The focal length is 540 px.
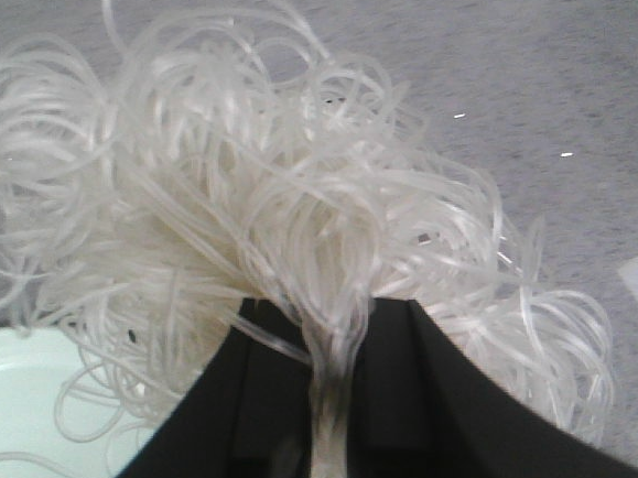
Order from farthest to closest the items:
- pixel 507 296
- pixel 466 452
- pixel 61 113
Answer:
1. pixel 507 296
2. pixel 61 113
3. pixel 466 452

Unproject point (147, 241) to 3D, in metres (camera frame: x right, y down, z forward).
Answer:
(-0.049, 0.001, 0.154)

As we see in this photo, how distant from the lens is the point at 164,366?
15.5 cm

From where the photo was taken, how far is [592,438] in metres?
0.303

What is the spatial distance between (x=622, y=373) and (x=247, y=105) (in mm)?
279

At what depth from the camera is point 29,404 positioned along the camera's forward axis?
0.801ft

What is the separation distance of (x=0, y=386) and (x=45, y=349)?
0.074ft

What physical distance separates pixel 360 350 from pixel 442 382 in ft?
0.065

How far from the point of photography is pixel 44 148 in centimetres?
22.5

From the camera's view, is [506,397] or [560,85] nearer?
[506,397]

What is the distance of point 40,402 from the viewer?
24.5 centimetres

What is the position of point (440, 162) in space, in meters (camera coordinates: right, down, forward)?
(0.074, -0.047, 0.327)

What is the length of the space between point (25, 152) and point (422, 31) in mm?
262

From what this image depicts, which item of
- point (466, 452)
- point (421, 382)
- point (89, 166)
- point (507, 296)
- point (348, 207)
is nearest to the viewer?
point (466, 452)

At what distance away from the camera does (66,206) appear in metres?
0.184

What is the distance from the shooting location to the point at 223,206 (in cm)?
14.2

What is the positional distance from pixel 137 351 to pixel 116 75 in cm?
20.2

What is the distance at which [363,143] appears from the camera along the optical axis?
18.1cm

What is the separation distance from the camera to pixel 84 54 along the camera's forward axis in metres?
0.314

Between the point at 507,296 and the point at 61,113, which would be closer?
the point at 61,113

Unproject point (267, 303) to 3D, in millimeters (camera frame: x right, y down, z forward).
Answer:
(-11, 13, 111)

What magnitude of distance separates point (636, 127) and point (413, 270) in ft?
1.067

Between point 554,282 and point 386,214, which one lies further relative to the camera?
point 554,282
